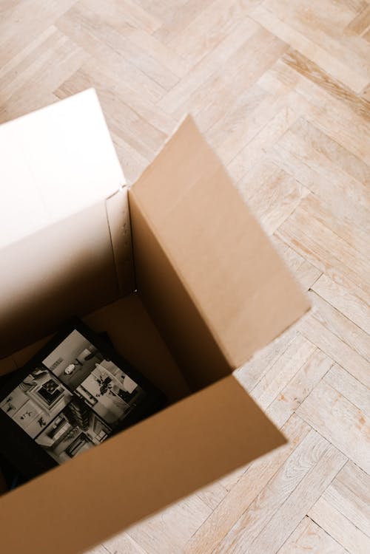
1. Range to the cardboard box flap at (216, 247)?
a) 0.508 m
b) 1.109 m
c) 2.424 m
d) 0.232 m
b
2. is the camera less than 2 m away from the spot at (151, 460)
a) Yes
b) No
a
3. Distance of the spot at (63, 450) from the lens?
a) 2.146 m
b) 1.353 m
b
